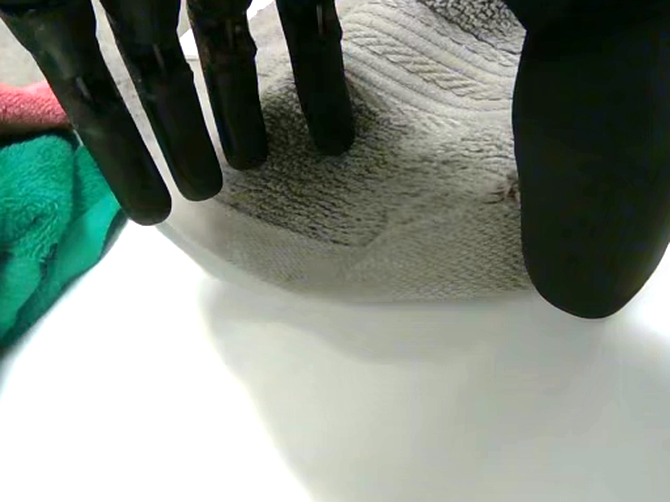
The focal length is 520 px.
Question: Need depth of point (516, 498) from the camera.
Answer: 124 mm

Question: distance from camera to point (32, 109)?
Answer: 283 mm

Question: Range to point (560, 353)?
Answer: 142 mm

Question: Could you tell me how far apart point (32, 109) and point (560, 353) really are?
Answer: 293 mm

